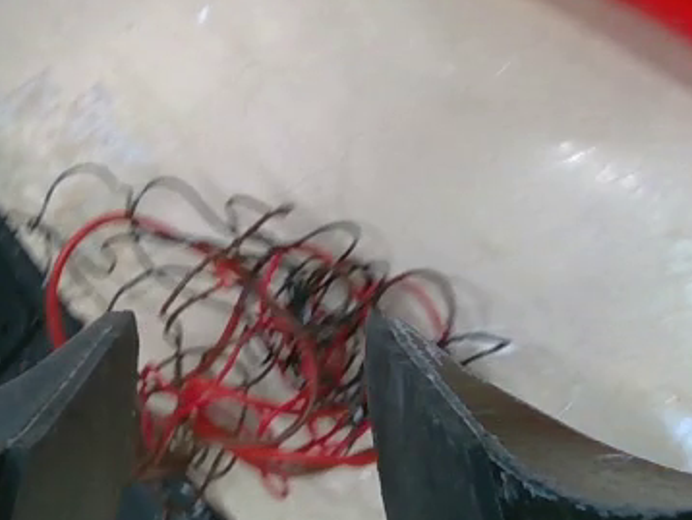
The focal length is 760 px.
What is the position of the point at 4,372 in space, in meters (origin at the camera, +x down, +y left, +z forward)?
(0.053, 0.161, 0.343)

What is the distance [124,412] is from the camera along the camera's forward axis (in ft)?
0.435

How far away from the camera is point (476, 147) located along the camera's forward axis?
0.279m

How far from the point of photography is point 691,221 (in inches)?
9.74

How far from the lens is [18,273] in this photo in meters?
0.352

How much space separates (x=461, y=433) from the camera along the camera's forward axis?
0.288 feet

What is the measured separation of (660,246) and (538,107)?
62 mm

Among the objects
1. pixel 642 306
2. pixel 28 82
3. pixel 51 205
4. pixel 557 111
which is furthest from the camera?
pixel 28 82

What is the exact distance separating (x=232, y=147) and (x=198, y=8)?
0.074m

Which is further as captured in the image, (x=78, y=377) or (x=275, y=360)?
(x=275, y=360)

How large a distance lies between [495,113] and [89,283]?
193mm

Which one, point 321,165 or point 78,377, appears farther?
point 321,165

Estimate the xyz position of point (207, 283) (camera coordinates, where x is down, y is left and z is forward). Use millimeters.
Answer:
(10, 58, 315)

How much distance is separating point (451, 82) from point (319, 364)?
11.5 centimetres

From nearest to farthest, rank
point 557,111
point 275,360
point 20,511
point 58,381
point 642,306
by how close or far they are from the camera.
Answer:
point 20,511, point 58,381, point 642,306, point 557,111, point 275,360

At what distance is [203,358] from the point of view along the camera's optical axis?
1.008 feet

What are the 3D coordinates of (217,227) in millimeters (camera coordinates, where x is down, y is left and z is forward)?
(-14, 55, 318)

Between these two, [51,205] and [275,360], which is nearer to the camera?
[275,360]

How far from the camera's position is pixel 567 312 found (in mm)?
257

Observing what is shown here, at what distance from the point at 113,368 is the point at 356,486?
171 millimetres

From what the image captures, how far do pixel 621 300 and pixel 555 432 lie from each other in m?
0.174

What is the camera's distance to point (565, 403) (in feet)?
0.828

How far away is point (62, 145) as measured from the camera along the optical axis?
36.4 cm
